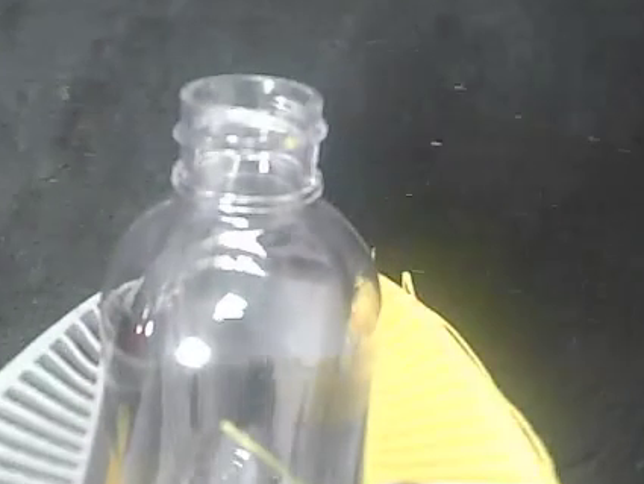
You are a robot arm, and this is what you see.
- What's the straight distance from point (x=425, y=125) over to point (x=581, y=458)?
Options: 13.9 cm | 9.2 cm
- 9.2 cm
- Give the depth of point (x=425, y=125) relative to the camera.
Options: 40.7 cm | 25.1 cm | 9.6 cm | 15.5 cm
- 15.5 cm
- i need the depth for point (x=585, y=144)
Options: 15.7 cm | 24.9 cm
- 15.7 cm
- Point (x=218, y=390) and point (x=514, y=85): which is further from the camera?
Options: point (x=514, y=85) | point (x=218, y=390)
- point (x=514, y=85)
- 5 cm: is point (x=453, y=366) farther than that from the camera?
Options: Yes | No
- Yes
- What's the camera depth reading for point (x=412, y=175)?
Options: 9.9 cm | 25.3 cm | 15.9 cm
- 15.9 cm
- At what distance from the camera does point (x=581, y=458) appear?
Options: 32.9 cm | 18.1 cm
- 18.1 cm
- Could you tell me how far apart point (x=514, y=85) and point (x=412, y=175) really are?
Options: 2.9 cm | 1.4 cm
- 2.9 cm
